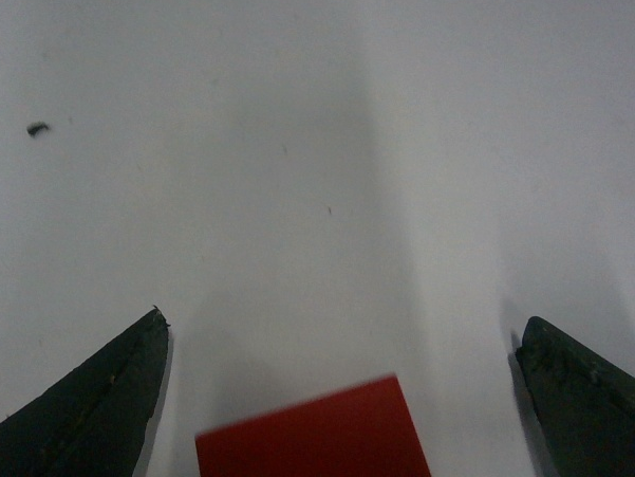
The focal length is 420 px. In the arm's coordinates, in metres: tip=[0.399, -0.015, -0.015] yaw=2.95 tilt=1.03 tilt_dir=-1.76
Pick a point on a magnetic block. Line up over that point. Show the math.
Magnetic block: pixel (313, 436)
Going straight down, the gripper lands at: (341, 335)
Offset right in the image ≈ -0.007 m
Offset up in the image ≈ -0.025 m
Image right, in the arm's axes = (cos(yaw), sin(yaw)) = (cos(2.95), sin(2.95)) = (-0.982, 0.190)
Image up, in the arm's axes = (-sin(yaw), cos(yaw)) = (-0.190, -0.982)
Move = offset right × image right + offset up × image up = -0.007 × (-0.982, 0.190) + (-0.025) × (-0.190, -0.982) = (0.012, 0.023) m
New position = tip + move = (0.399, -0.015) + (0.012, 0.023) = (0.411, 0.008) m
Length of the move = √(0.012² + 0.023²) = 0.026 m
Already lined up (within 0.02 m)? 0.026 ≥ 0.02, so no
